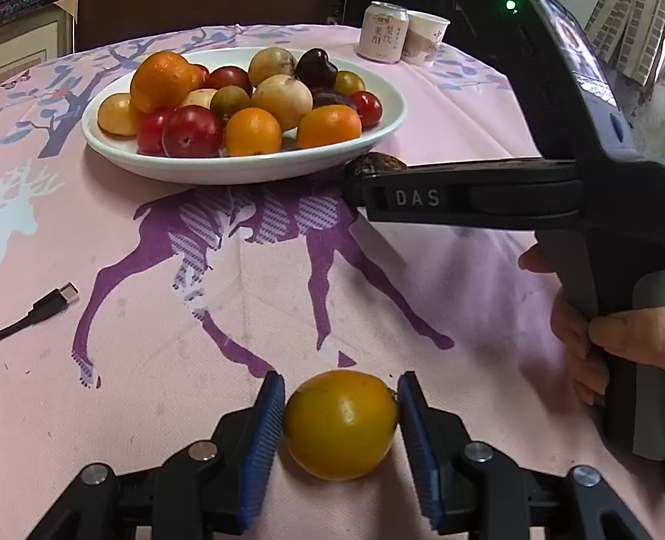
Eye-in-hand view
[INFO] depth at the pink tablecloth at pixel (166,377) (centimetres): 13
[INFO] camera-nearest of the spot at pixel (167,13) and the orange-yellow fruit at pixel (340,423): orange-yellow fruit at pixel (340,423)
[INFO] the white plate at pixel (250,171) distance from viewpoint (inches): 7
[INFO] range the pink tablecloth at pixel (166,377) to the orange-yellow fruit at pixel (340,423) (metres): 0.08
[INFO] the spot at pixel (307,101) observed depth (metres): 0.22
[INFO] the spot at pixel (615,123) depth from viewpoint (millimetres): 93
